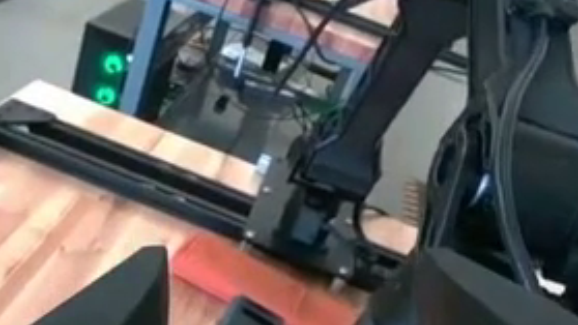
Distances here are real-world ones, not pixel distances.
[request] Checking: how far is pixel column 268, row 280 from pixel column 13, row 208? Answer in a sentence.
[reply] Measured in 3D, the distance from pixel column 268, row 280 to pixel column 13, row 208 is 272 millimeters.
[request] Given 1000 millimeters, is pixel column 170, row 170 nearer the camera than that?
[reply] yep
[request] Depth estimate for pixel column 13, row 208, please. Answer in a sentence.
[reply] Looking through the camera, pixel column 13, row 208 is about 671 millimeters away.
